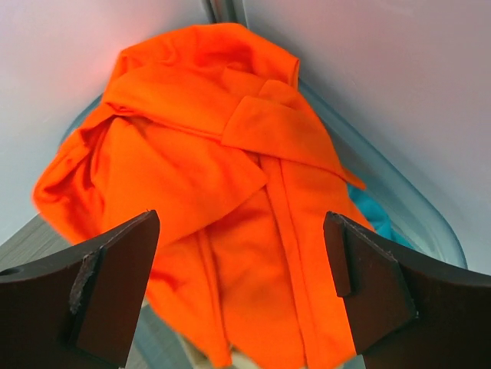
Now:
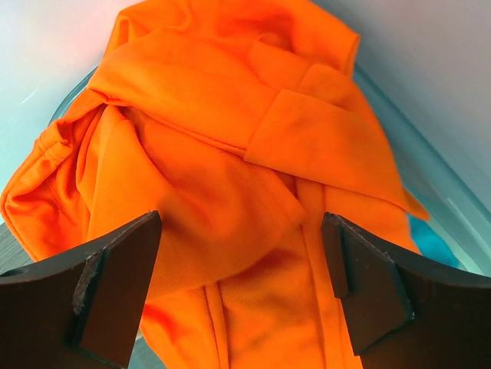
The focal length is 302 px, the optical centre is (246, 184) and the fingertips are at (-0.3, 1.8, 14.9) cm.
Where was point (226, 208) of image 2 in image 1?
[209, 176]
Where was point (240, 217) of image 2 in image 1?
[220, 182]
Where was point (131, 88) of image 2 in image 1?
[136, 99]
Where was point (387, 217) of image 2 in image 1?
[329, 181]
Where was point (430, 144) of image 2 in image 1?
[359, 133]
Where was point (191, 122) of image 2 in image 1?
[181, 120]
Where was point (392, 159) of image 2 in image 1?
[330, 142]
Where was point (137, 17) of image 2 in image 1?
[134, 54]
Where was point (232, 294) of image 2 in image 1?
[218, 244]
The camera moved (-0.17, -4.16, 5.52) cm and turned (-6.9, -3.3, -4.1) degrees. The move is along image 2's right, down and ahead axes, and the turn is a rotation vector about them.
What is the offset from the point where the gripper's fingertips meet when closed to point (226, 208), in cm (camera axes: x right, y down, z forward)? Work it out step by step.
Same point in image 1: (209, 176)
Lens distortion: small
With the camera's turn undone = (209, 176) rotated by (6.9, 3.3, 4.1) degrees = (228, 137)
Shift in y = 137 - 208 = -71 px
Pixels from centre = 137 - 184 = -47 px
Depth = (focal length * move down - pixels from centre * move ahead) / shift = (302 * (-4.16) - (-47) * 5.52) / (-71) = (-1256.32 - (-259.44)) / (-71) = -996.88 / (-71) = 14.0 cm
Right of the camera = (x - centre x) * depth / focal length = (226 - 246) * 14.0 / 302 = -0.9 cm
Down from the camera = (y - centre y) * depth / focal length = (208 - 184) * 14.0 / 302 = 1.1 cm
From the fingertips = (right, down, depth) - fingertips = (-0.9, 1.1, 14.0) - (-0.3, 1.8, 14.9) = (-0.6, -0.7, -0.9) cm
If I closed now, would that point be between the fingertips? maybe
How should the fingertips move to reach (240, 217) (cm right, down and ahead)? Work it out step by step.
Same point in image 1: (220, 182)
Lens distortion: small
With the camera's turn undone = (220, 182) rotated by (6.9, 3.3, 4.1) degrees = (239, 144)
Shift in y = 144 - 217 = -73 px
Pixels from centre = 144 - 184 = -40 px
Depth = (focal length * move down - pixels from centre * move ahead) / shift = (302 * (-4.16) - (-40) * 5.52) / (-73) = (-1256.32 - (-220.8)) / (-73) = -1035.52 / (-73) = 14.2 cm
Right of the camera = (x - centre x) * depth / focal length = (240 - 246) * 14.2 / 302 = -0.3 cm
Down from the camera = (y - centre y) * depth / focal length = (217 - 184) * 14.2 / 302 = 1.6 cm
From the fingertips = (right, down, depth) - fingertips = (-0.3, 1.6, 14.2) - (-0.3, 1.8, 14.9) = (0.0, -0.2, -0.7) cm
If I closed now, would that point be between the fingertips? yes
